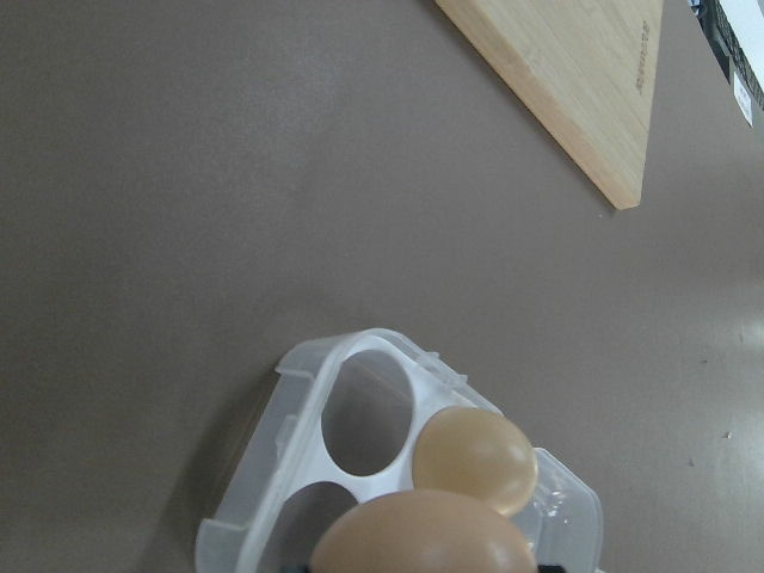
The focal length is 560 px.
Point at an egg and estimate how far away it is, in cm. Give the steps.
Location: (414, 530)
Opposite edges: (327, 531), (518, 531)
Span in the image = 518 - 327 = 191 px
True span ~ 5.2 cm
Distance from the camera = focal length * true span / span in the image = 560 * 5.2 / 191 = 15.2 cm
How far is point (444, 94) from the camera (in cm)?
28.2
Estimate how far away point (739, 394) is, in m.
0.556
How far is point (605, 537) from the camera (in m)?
0.350
